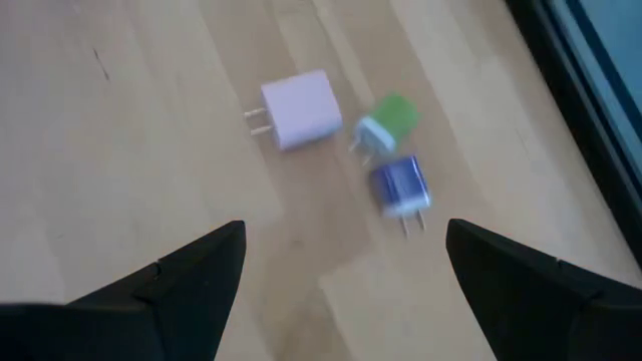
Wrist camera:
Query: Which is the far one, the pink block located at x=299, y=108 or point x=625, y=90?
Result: point x=625, y=90
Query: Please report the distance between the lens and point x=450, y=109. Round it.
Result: 25 centimetres
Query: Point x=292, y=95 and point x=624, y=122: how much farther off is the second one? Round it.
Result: 5 centimetres
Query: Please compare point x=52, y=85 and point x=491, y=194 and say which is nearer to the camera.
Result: point x=52, y=85
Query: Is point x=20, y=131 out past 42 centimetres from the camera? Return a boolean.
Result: false
